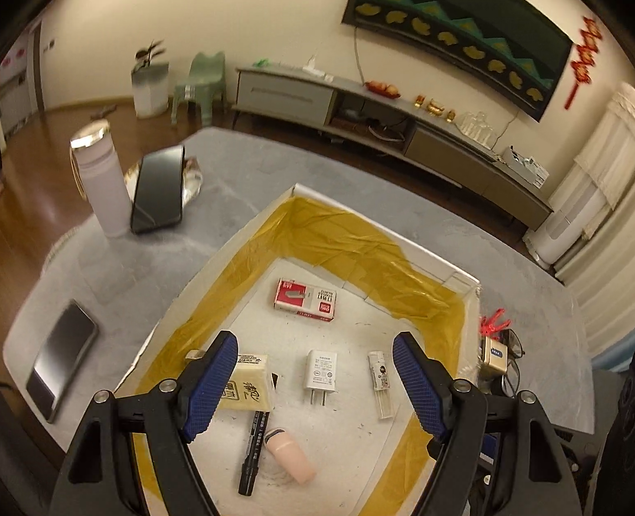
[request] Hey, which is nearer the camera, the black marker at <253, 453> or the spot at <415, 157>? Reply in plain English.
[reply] The black marker at <253, 453>.
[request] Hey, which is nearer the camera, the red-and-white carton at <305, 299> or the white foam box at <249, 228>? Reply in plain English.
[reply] The white foam box.
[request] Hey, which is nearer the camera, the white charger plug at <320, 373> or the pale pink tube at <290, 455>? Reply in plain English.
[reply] The pale pink tube.
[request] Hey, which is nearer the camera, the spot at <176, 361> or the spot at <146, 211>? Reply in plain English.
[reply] The spot at <176, 361>.
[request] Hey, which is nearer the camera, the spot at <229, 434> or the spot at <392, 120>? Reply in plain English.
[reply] The spot at <229, 434>.
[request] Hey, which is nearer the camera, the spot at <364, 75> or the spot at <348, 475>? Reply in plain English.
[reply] The spot at <348, 475>.
